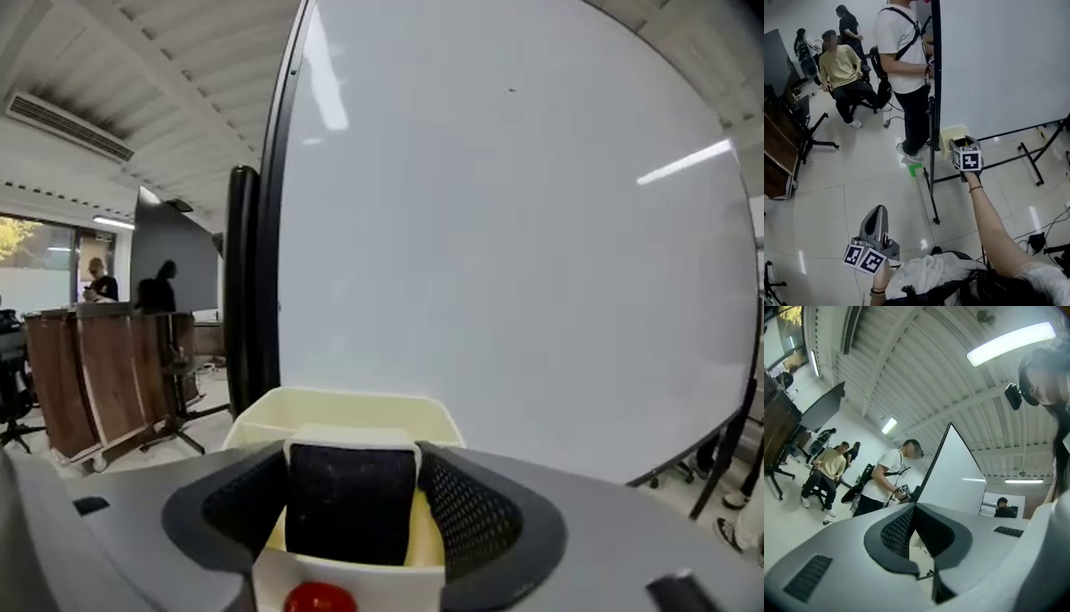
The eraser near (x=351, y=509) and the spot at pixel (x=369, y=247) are 148 millimetres apart.
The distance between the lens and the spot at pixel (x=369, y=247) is 151 millimetres.
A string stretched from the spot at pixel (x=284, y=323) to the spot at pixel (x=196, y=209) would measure 4934 millimetres.
